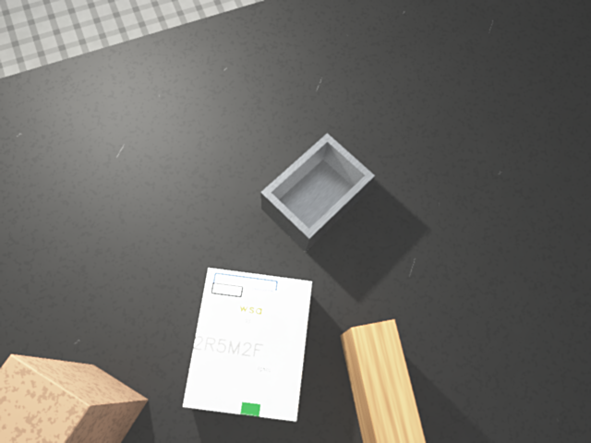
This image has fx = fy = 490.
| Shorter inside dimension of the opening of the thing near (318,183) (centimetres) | 5.4 |
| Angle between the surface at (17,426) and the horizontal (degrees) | 0 |
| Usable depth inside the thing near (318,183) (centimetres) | 4.2 |
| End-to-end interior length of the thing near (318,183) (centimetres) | 8.4 |
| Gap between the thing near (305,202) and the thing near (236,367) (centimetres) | 4.2 |
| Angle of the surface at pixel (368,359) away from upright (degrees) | 90 |
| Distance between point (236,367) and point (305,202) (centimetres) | 19.3 |
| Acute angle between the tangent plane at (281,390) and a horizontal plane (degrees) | 0 |
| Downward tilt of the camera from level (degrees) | 71 |
